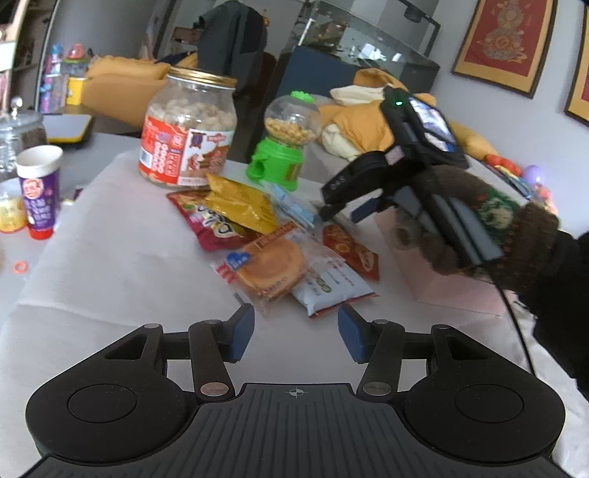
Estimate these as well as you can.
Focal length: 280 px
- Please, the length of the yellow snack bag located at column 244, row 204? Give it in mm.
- Around 69 millimeters, longest side.
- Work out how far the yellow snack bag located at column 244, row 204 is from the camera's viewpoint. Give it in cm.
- 25.4 centimeters from the camera.
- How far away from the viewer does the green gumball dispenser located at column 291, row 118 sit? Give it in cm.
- About 36.0 centimeters from the camera.
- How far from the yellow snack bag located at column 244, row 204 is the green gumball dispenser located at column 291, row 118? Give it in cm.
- ~17.9 centimeters
